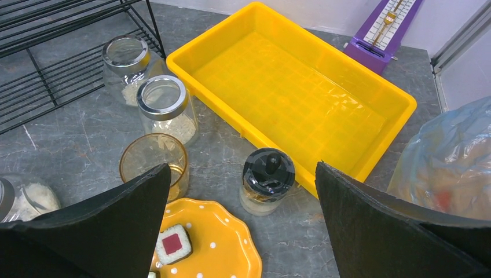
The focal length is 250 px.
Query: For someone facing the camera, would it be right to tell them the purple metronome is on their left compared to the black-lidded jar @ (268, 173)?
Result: Yes.
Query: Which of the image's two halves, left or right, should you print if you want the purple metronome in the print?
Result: Right.
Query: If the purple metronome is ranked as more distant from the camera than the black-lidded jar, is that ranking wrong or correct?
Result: Correct.
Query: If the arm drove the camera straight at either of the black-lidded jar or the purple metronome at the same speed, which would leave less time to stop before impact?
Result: The black-lidded jar.
